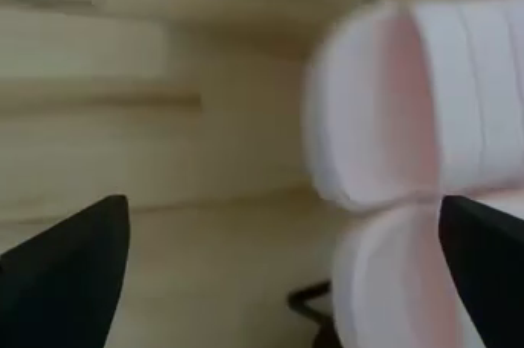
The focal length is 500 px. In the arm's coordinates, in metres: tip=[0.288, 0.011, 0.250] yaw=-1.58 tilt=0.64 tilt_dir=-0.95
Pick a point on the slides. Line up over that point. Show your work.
Slides: at (483, 103)
Going straight down, the gripper lands at: (57, 171)
Gap right in the picture ~ 0.149 m
Gap up in the picture ~ 0.036 m
Picture right, in the arm's axes = (cos(yaw), sin(yaw)) = (cos(-1.58), sin(-1.58)) = (-0.009, -1.000)
Picture up, in the arm's axes = (-sin(yaw), cos(yaw)) = (1.000, -0.009)
Move = gap right * picture right + gap up * picture up = 0.149 * (-0.009, -1.000) + 0.036 * (1.000, -0.009) = (0.035, -0.149) m
New position = tip + move = (0.288, 0.011) + (0.035, -0.149) = (0.323, -0.138) m
Length of the move = sqrt(0.035**2 + (-0.149)**2) = 0.153 m
Lined up to begin with (within 0.02 m)? 0.153 >= 0.02, so no
